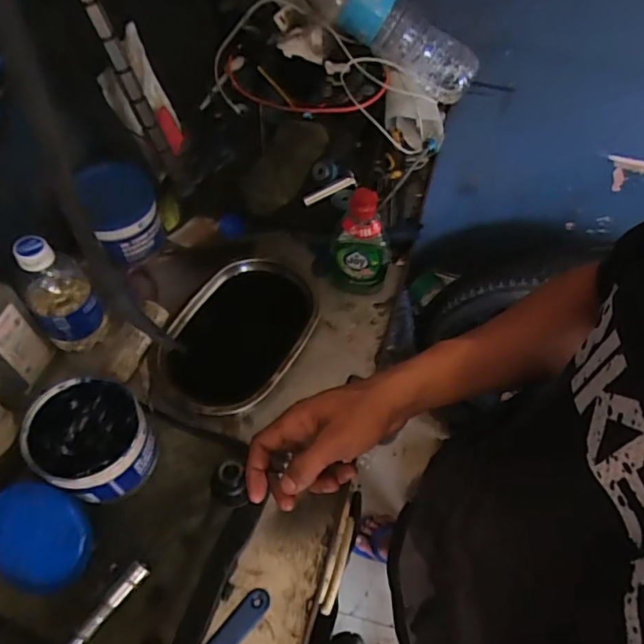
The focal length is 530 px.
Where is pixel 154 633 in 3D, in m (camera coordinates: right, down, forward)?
(-0.151, 0.286, 0.503)

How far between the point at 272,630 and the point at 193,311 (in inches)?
14.60

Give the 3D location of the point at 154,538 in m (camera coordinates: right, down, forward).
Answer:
(-0.161, 0.212, 0.534)

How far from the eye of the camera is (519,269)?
126.0cm

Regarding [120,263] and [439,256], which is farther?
[439,256]

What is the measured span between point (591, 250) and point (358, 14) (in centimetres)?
73.2

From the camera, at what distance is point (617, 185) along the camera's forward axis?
98.0 cm

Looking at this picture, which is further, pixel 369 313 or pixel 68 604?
pixel 369 313

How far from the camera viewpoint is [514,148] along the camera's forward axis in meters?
1.021

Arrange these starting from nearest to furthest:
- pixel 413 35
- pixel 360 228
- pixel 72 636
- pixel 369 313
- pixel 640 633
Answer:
pixel 640 633
pixel 72 636
pixel 360 228
pixel 369 313
pixel 413 35

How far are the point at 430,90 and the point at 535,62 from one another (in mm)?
191

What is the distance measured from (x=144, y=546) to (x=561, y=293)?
46.1 centimetres

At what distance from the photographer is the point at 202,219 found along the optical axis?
0.748 m

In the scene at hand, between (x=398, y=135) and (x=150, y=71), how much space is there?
1.189 feet

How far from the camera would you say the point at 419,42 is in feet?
2.675

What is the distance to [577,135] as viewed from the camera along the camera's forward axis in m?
0.987

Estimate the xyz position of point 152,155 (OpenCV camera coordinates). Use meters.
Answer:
(-0.210, -0.210, 0.689)

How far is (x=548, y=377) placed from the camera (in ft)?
1.470

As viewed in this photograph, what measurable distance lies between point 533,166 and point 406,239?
50.2 cm

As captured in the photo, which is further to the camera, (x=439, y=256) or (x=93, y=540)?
(x=439, y=256)

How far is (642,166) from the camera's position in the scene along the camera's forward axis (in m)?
0.947

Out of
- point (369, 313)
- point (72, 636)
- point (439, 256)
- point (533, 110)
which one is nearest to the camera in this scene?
point (72, 636)

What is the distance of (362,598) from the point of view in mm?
1282
